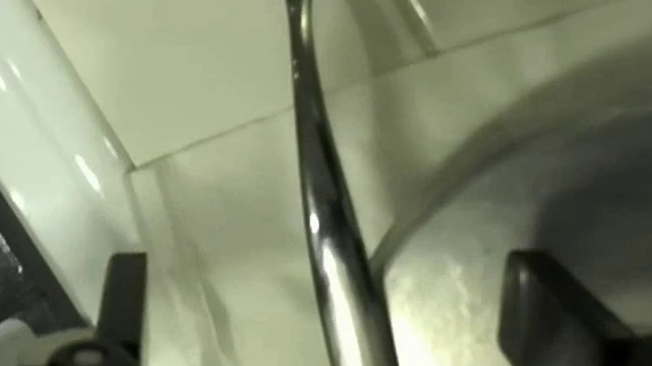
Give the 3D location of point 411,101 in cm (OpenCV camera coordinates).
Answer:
(1.9, -1.9, 20.3)

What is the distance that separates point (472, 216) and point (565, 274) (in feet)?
0.109

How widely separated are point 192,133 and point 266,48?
30mm

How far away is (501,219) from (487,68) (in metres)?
0.036

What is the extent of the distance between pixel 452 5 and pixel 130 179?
0.309 feet

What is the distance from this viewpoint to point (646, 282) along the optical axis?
0.182 meters

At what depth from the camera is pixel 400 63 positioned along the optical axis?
20.3 cm

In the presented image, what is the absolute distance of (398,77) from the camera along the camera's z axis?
20.3 cm

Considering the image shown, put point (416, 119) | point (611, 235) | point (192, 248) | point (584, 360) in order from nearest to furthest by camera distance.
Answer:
point (584, 360) → point (611, 235) → point (416, 119) → point (192, 248)

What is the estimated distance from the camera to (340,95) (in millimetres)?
207

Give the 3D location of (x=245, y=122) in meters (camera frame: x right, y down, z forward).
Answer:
(-0.021, -0.016, 0.214)

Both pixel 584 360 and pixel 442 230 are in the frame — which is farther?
pixel 442 230

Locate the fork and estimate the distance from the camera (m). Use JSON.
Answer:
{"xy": [327, 202], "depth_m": 0.190}

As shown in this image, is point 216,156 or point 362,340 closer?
point 362,340

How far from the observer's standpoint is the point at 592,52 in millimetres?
192

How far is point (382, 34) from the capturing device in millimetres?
202

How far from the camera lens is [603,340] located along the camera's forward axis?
0.130 metres

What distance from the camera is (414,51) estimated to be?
20.1cm
